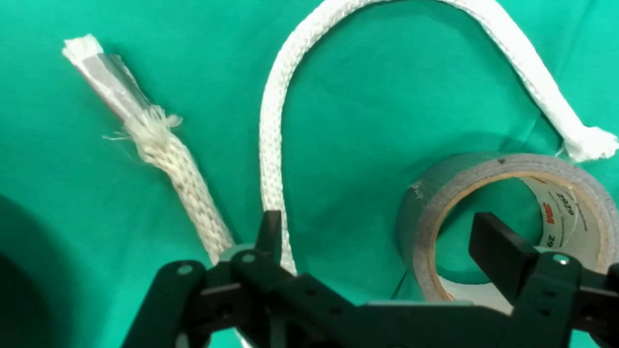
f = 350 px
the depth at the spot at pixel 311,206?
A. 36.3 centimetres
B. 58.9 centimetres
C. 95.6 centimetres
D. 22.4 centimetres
D

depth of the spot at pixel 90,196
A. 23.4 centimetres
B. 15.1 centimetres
A

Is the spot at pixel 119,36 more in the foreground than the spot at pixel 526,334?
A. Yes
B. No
B

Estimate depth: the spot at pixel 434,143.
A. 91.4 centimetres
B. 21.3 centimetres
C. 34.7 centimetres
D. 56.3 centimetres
B

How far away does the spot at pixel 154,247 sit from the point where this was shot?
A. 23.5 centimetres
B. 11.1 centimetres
A

